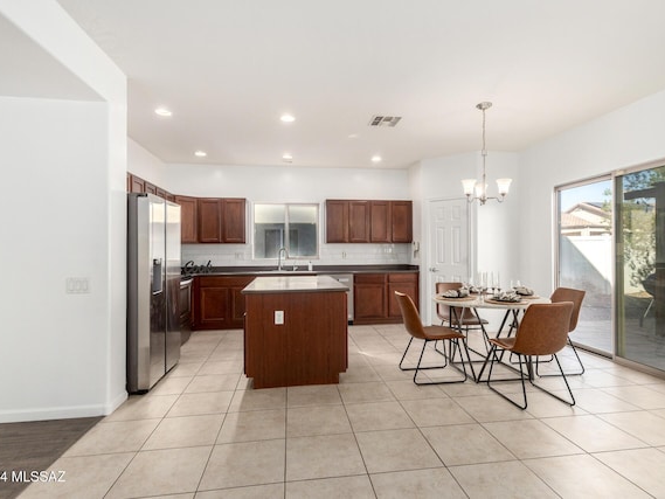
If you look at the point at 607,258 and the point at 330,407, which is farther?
the point at 607,258

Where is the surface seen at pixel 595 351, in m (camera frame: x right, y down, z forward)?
(3.18, 1.23, 4.41)

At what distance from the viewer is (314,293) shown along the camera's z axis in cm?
342

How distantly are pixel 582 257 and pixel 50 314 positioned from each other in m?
5.61

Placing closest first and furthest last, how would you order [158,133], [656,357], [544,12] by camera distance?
[544,12] → [656,357] → [158,133]

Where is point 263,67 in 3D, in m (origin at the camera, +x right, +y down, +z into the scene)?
(-0.57, -1.51, 3.08)

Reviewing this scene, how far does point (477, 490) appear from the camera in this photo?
1.96 meters

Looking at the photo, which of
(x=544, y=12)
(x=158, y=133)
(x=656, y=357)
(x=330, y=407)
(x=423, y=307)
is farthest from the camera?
(x=423, y=307)

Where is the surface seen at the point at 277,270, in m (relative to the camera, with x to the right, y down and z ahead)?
(-0.95, 0.37, 6.46)

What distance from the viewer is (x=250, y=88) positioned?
3450 millimetres

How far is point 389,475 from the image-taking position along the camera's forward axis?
82.8 inches

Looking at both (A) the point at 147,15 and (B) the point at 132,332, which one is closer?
(A) the point at 147,15

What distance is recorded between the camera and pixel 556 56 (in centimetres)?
288

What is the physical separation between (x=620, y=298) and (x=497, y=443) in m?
2.76

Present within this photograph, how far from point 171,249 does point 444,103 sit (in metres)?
3.19

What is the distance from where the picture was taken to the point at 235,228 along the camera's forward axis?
6249 mm

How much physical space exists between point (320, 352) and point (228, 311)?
9.30 feet

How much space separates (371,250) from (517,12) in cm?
471

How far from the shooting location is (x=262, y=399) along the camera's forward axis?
10.4ft

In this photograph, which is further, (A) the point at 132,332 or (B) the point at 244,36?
(A) the point at 132,332

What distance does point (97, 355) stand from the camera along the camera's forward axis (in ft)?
9.42

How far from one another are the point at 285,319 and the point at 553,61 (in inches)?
123

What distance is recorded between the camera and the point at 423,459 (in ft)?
7.34
